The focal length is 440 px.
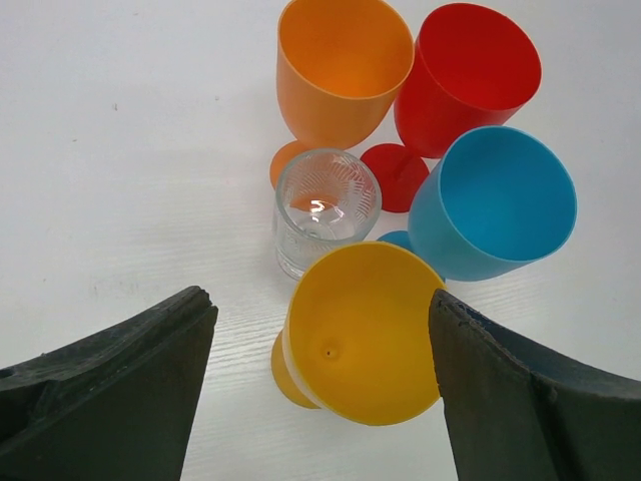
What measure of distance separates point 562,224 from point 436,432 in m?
0.198

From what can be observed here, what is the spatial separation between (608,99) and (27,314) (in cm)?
62.7

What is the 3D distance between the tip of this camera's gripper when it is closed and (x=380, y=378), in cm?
11.9

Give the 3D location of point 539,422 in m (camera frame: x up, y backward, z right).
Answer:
(-0.028, -0.065, 0.034)

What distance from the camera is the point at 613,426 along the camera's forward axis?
4.7 centimetres

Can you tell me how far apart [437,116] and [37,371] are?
9.91 inches

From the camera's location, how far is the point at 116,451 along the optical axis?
8.6cm

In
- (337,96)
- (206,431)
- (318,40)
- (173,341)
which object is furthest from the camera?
(206,431)

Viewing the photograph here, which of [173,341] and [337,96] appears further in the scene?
[337,96]

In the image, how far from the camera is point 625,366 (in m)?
0.387

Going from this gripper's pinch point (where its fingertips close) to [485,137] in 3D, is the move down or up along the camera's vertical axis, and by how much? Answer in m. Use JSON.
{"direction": "up", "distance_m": 0.079}

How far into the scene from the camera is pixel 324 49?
0.300 m

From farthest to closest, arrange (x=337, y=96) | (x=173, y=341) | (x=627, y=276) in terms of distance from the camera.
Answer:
(x=627, y=276), (x=337, y=96), (x=173, y=341)

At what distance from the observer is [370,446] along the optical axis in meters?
0.333

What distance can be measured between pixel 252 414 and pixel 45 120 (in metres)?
0.310

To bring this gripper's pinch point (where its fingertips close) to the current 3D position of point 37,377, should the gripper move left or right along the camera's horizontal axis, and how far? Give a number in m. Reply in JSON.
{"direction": "left", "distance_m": 0.048}

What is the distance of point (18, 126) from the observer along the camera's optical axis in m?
0.382

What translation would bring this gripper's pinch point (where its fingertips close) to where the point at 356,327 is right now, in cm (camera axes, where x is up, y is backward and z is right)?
(-3.8, -13.4, 2.4)

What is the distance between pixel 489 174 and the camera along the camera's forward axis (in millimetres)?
284

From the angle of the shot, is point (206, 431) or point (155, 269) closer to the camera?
point (206, 431)

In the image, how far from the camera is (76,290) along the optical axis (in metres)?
0.342

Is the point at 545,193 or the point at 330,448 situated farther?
the point at 330,448

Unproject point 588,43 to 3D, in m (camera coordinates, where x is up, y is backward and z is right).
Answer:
(0.245, -0.528, 0.334)

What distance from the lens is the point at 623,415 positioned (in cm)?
4.6

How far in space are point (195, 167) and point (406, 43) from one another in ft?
0.706

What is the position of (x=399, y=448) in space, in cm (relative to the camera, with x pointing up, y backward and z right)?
(-16.3, -33.6, 6.2)

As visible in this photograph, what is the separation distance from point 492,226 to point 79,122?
359mm
